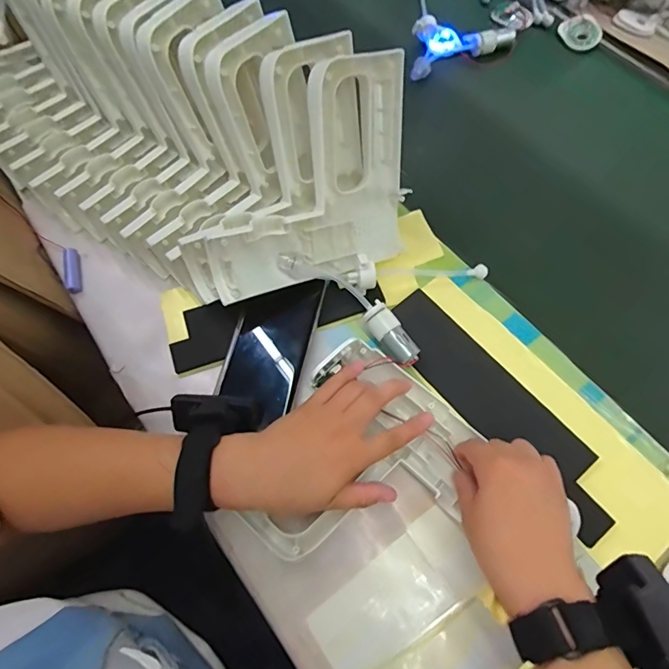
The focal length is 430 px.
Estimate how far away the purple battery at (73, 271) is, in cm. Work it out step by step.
Opposite edges: (71, 248), (73, 294)
True span ≈ 5.0 cm
Span in pixels = sqrt((73 - 71)^2 + (294 - 248)^2) = 46 px
Depth = focal length * true span / span in pixels = 430 * 5.0 / 46 = 46.7 cm
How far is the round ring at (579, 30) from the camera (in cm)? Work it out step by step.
Opposite edges: (563, 43), (597, 21)
True span ≈ 5.7 cm
Span in pixels = sqrt((597 - 563)^2 + (43 - 21)^2) = 40 px
Depth = focal length * true span / span in pixels = 430 * 5.7 / 40 = 61.3 cm
